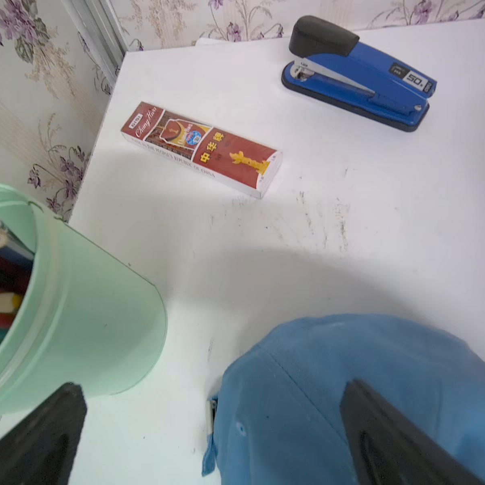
Prompt: I'd like the distance from the camera to the blue cap. Round it. Tell me briefly.
Response: The depth is 0.12 meters.

Prompt: Compute the distance along the gripper's forward axis from the finger tips to the blue stapler. Round it. Tell me briefly.
Response: Something like 0.25 meters.

Prompt: Must the end effector translate rightward to align with the blue stapler? (Y/N)
Response: Y

Prompt: I need to line up with the blue cap. How far sideways? Round it. Tell me briefly.
Response: About 0.03 meters to the right, I think.

